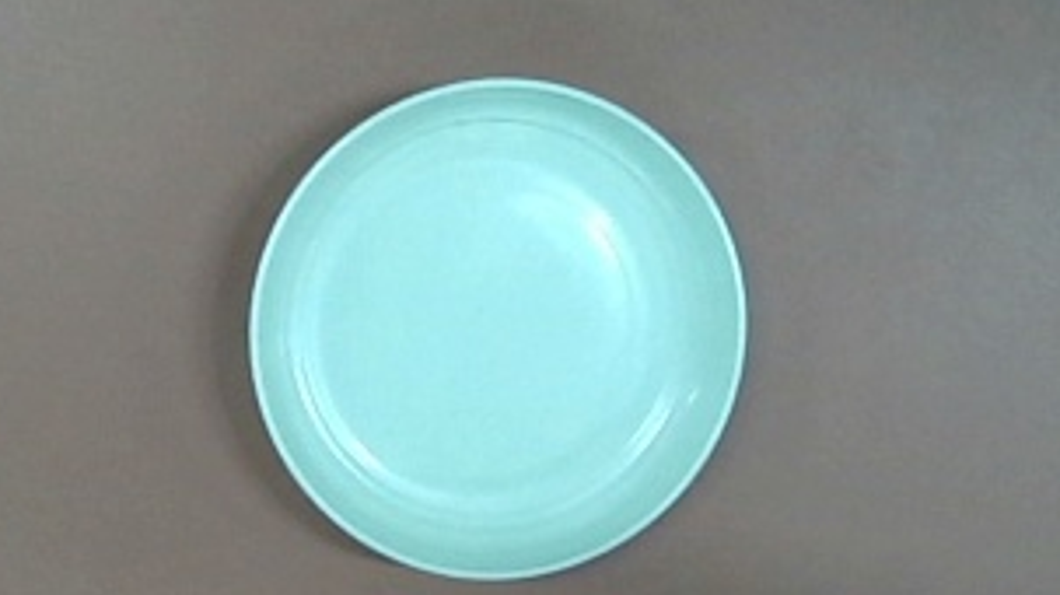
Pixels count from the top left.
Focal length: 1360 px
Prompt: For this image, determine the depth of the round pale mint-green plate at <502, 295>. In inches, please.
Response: roughly 21.7 in

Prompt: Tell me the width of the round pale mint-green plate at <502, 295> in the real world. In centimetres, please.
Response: roughly 19.6 cm

